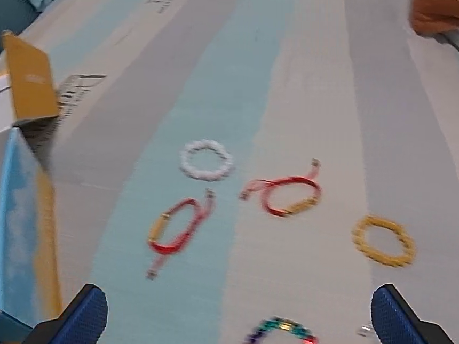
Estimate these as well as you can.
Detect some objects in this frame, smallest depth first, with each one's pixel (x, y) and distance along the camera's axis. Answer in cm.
- multicolored bead bracelet: [409, 256]; 32.4 cm
- red string bracelet: [201, 213]; 37.0 cm
- red string bracelet: [266, 186]; 39.0 cm
- white bead bracelet: [227, 167]; 40.6 cm

